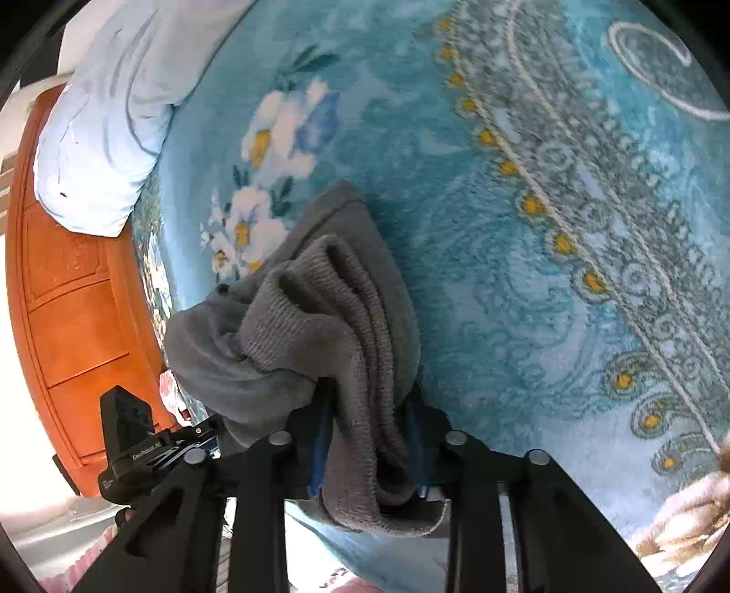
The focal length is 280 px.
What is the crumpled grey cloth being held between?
The black gripper jaws
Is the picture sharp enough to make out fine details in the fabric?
Yes, the fabric details are fairly clear in the middle of the picture.
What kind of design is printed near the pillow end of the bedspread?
White flowers with yellow centres
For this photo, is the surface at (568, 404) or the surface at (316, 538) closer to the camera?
The surface at (568, 404)
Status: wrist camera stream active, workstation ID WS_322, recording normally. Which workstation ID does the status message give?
The workstation ID is WS_322.
